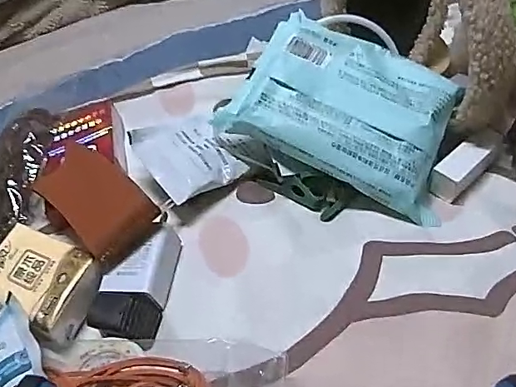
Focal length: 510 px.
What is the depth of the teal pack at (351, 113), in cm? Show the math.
Actual span ≈ 12.8 cm
Edges: (254, 68), (437, 153)
Apparent span = √((437 - 254)² + (153 - 68)²) = 202 px
Distance from the camera = focal length × actual span / apparent span = 510 × 12.8 / 202 = 32.3 cm
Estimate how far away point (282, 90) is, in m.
0.309
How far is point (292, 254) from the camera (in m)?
0.294
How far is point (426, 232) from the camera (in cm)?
29.6
